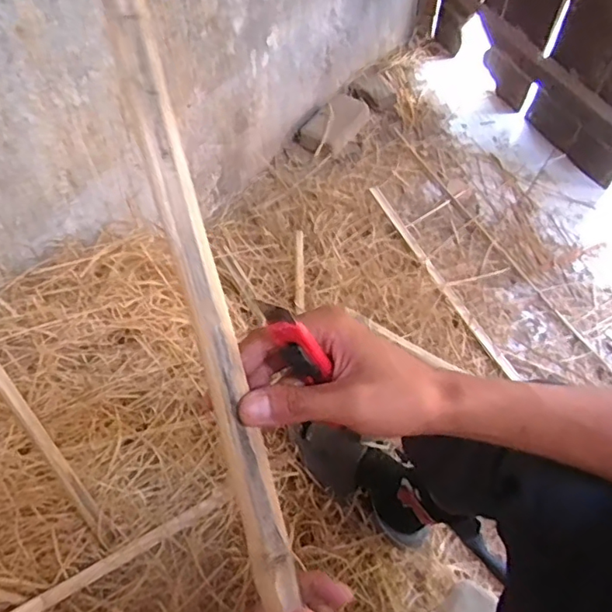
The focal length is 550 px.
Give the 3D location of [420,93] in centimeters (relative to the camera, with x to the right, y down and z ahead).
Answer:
(33.7, -62.6, 159.3)

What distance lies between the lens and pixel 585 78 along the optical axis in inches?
50.86

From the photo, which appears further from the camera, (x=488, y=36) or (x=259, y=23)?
(x=488, y=36)

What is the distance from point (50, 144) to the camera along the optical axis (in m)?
0.827

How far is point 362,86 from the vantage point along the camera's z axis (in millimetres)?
1537

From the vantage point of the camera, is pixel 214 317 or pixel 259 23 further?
pixel 259 23

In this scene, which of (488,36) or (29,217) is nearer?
(29,217)

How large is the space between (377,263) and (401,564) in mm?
598

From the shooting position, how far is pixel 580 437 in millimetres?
379

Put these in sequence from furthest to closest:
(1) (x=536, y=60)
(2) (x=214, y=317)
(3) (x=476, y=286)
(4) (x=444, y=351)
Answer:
(1) (x=536, y=60)
(3) (x=476, y=286)
(4) (x=444, y=351)
(2) (x=214, y=317)

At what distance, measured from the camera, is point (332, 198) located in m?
1.328

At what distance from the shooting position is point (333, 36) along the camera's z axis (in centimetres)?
135.9

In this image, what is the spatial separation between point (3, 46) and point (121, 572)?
0.733 metres

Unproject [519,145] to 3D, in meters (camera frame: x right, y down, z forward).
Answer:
(0.582, -0.437, 1.478)

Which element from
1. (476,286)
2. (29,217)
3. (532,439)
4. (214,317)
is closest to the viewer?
(214,317)

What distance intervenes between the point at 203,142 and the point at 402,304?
0.540 metres

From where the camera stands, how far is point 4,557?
0.772 meters

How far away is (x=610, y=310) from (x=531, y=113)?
24.92 inches

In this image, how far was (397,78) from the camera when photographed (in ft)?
5.234

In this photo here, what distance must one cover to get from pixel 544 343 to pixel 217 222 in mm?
753

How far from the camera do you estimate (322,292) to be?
1089mm

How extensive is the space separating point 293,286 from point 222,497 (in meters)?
0.435

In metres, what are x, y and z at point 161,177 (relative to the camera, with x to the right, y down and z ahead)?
(-0.078, -0.070, 0.296)
